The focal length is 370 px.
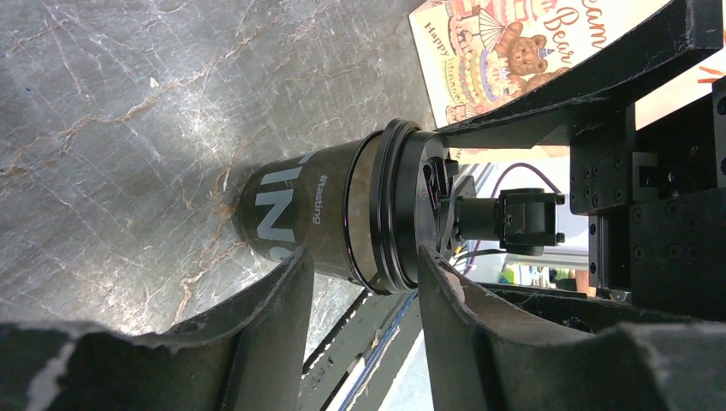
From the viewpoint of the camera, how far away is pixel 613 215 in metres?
0.18

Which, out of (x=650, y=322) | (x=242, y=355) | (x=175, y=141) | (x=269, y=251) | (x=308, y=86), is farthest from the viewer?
(x=308, y=86)

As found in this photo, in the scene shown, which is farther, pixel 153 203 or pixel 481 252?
pixel 481 252

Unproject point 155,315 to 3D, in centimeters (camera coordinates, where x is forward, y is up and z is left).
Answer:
(18.5, -5.5, 10.8)

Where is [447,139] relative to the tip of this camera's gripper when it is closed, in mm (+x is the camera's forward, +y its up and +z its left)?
(46, 54, -43)

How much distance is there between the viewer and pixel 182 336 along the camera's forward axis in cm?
6.4

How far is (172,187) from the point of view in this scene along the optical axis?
0.19 meters

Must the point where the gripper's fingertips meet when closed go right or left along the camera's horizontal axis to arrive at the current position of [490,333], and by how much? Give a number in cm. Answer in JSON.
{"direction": "right", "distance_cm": 2.3}

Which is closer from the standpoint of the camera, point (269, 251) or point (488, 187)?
point (269, 251)

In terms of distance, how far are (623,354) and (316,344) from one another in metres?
0.29

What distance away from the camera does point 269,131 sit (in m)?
0.25

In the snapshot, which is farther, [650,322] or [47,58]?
[47,58]

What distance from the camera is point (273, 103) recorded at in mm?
254

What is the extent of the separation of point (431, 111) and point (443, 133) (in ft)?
1.06

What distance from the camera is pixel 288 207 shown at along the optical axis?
191mm

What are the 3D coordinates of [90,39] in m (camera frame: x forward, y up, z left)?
(0.161, 0.073, 0.122)

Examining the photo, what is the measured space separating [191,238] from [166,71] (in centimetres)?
8.9

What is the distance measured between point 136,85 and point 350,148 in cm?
10.8

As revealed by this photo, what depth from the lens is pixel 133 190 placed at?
17.6cm

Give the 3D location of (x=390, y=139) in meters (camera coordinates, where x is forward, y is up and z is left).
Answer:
(0.168, 0.030, -0.010)

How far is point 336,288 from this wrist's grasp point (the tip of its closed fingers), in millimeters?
176

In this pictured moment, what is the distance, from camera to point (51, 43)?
14.9cm

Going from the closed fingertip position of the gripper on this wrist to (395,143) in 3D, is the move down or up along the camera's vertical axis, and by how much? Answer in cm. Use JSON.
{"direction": "up", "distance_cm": 4.7}

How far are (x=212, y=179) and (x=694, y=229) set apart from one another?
0.722 feet

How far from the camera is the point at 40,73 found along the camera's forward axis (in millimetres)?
147

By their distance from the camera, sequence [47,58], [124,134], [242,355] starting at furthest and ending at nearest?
1. [124,134]
2. [47,58]
3. [242,355]

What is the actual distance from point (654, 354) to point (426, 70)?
18.77 inches
